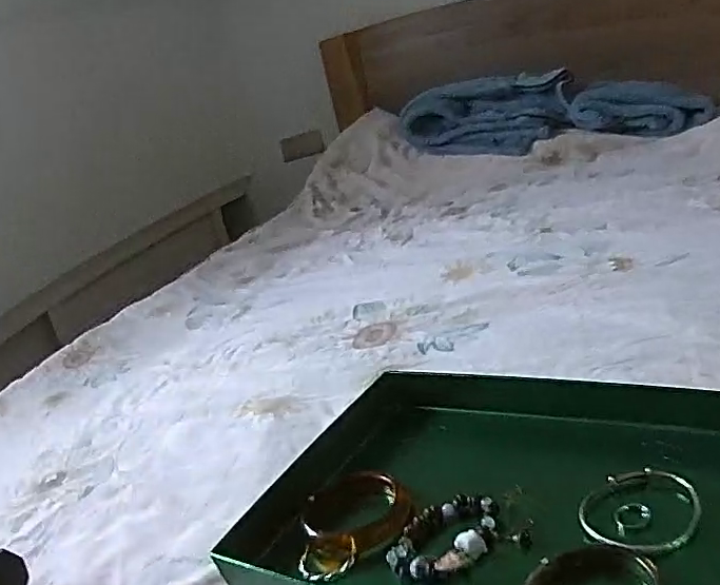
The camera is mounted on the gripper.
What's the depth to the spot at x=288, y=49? Approximately 2.15m.
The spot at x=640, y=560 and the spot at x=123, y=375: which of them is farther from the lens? The spot at x=123, y=375.
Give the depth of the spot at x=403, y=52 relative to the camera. Approximately 1.93m.
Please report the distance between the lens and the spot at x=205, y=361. Approximately 0.84m.
